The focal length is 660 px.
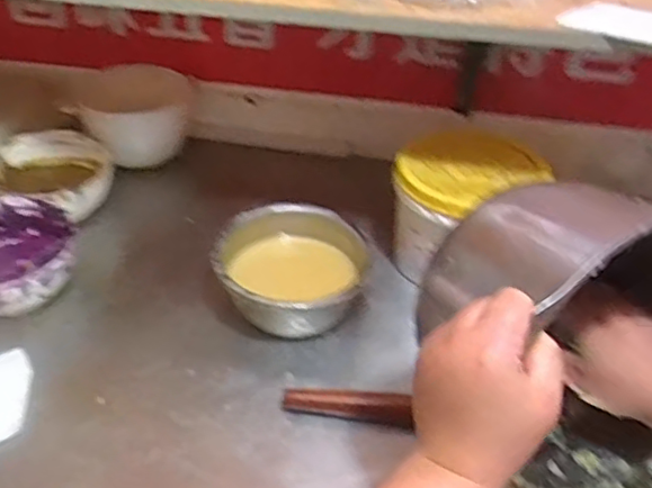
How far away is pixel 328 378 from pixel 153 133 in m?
0.56

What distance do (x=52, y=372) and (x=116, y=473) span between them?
0.562 feet

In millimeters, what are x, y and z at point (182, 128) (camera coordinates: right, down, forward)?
(-249, -197, 1136)

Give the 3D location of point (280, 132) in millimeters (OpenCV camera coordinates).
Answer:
(-82, -195, 1163)

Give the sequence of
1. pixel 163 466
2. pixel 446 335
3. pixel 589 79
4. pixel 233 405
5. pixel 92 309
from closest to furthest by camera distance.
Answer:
1. pixel 446 335
2. pixel 163 466
3. pixel 233 405
4. pixel 92 309
5. pixel 589 79

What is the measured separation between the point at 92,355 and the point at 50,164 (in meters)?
0.38

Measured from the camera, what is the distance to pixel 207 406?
73.3cm

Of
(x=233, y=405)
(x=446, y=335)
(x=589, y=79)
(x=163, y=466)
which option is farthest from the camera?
(x=589, y=79)

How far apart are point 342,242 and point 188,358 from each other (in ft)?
0.81

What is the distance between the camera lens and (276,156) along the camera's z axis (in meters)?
1.18

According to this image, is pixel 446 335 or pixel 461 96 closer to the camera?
pixel 446 335

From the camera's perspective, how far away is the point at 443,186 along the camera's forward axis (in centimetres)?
83.2

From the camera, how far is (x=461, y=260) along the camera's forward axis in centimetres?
50.2

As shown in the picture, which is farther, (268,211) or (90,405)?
(268,211)

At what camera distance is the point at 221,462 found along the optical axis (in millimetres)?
670

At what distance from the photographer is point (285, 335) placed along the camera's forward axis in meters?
0.81

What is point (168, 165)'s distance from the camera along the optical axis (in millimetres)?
1156

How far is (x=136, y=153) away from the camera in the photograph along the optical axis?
1101mm

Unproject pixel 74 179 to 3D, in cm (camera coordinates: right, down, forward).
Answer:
(-40.5, -10.3, 104.7)

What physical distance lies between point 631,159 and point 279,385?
722 mm

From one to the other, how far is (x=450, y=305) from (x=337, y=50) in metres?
0.71

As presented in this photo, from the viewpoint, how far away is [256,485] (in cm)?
65.3
